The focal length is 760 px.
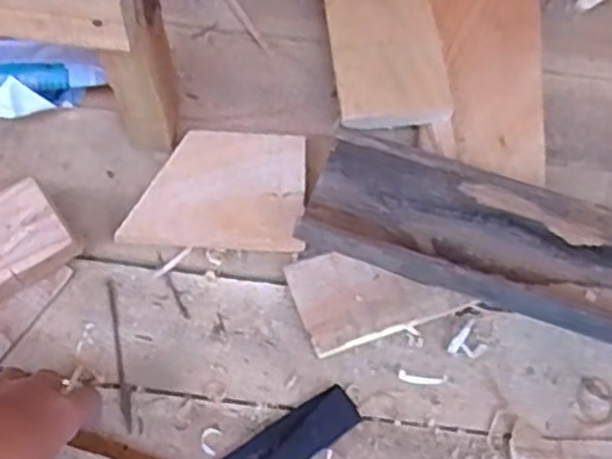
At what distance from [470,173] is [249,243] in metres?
0.163

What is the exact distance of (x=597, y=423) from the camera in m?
0.554

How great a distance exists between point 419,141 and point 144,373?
0.281 m

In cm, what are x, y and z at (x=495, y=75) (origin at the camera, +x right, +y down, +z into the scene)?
(14.8, -12.2, 62.8)

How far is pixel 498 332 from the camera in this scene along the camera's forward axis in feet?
1.885

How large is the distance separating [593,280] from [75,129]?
1.330ft

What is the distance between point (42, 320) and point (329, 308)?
0.211m

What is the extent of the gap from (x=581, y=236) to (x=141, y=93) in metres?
0.324

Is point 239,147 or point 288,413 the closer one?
point 288,413

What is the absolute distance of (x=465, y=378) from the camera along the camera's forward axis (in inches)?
21.91

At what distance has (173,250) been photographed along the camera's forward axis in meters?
0.568

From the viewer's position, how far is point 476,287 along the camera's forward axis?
1.651ft

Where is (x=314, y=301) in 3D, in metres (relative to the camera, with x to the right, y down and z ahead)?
(0.005, 0.053, 0.557)

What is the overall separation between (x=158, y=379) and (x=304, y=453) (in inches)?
4.56

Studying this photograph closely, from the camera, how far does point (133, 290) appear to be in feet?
1.827

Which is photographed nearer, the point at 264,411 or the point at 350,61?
the point at 264,411

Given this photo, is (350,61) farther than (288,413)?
Yes

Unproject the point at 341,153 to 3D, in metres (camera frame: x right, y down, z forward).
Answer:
(0.024, -0.054, 0.554)

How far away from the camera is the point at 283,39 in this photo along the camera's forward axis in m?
0.646

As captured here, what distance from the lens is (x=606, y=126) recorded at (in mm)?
650

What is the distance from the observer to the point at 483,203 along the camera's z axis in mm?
557
